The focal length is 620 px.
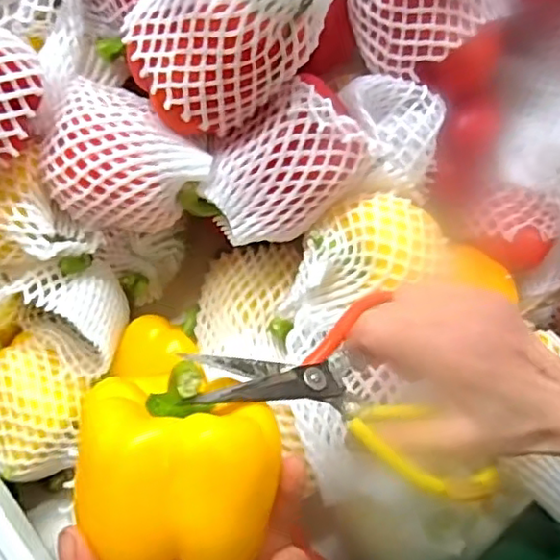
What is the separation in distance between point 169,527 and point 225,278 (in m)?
0.221

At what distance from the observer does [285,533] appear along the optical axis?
0.301m

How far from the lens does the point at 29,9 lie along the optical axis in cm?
38.1

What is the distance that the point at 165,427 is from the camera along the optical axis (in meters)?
0.265

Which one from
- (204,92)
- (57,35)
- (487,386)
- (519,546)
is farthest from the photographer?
(519,546)

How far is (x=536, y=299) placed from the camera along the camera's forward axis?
1.431ft

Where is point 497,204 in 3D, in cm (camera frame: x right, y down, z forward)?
(16.4, -5.8, 46.3)

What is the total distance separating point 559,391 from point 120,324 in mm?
289

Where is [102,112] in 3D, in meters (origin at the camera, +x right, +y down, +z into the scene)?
(-0.110, -0.104, 0.380)

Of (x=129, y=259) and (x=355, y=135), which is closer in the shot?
(x=355, y=135)

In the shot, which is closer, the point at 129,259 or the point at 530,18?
the point at 530,18

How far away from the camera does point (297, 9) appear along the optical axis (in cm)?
32.1

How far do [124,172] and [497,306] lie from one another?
8.95 inches

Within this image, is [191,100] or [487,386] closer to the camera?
[487,386]

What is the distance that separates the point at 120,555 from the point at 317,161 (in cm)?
22.9

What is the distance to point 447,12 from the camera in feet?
1.217

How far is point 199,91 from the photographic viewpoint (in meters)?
0.346

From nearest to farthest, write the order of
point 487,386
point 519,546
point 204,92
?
point 487,386 → point 204,92 → point 519,546

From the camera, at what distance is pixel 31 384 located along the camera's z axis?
42.7cm

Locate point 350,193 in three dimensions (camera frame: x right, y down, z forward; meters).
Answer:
(0.047, -0.058, 0.409)

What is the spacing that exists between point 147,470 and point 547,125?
0.371m

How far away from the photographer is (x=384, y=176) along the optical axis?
410mm

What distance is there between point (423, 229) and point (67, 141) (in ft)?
0.754
